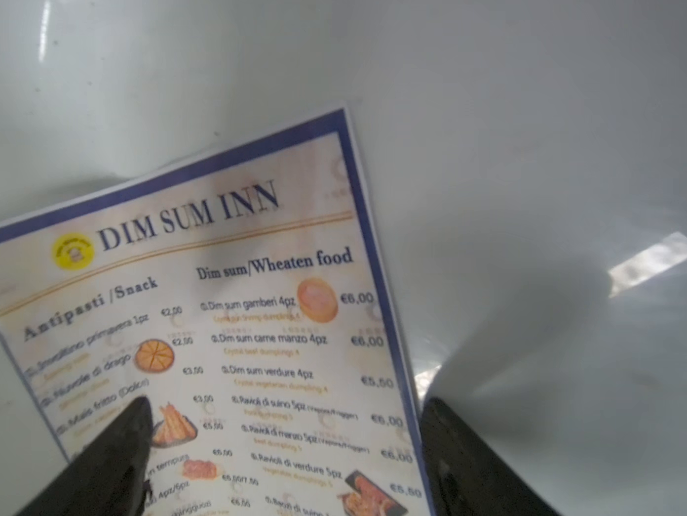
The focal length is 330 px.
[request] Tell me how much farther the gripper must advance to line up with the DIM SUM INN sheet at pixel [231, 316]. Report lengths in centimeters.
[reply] 2.3 cm
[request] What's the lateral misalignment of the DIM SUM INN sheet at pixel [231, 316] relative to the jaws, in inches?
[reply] 0.9 in to the left
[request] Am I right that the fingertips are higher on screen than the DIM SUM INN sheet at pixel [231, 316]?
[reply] no
